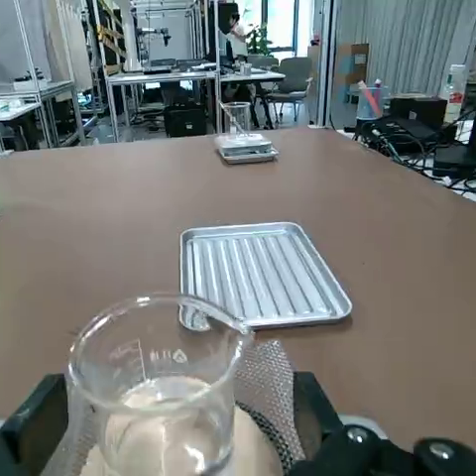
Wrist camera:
Operator: What lateral correction lines the TCP up with the tray at (264, 272)? Roughly is fine.
Robot: right by 0.09 metres
